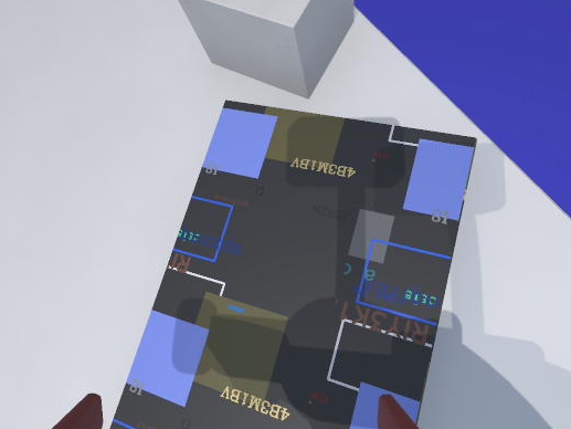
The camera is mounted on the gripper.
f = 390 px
The spot at [557, 3] and the box seen at [270, 18]: which of them is farther from the lens?
The spot at [557, 3].
Report the depth value at the book seen at [294, 306].
~22.6 cm.
Could you estimate how far the spot at [374, 372] is from the camera?
~20.9 cm.
how far between the book seen at [294, 306] and the box seen at [270, 18]
~16.2 cm.
How far is the spot at [194, 41] from me, looking through this camera?
~31.6 cm.
For this image, determine the depth of the spot at [530, 316].
~21.8 cm.
How far is the spot at [191, 181] to the spot at [159, 328]?
~10.4 cm.
